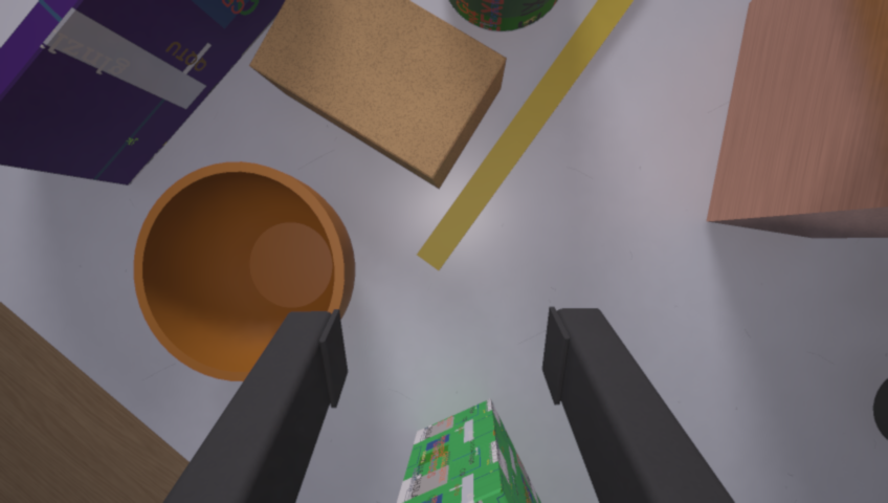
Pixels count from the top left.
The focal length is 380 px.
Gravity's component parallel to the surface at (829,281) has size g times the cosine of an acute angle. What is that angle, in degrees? Approx. 90°.
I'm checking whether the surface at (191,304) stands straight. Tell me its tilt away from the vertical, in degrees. Approx. 14°.
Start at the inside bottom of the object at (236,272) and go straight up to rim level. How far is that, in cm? Approx. 5.5 cm.
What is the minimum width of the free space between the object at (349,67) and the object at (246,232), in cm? Approx. 3.6 cm.
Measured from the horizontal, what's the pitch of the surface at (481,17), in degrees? Approx. 90°.
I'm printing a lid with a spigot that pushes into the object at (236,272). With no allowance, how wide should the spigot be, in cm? Approx. 9.7 cm.
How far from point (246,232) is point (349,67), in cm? Approx. 11.7 cm.
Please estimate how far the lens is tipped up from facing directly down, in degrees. Approx. 5°.
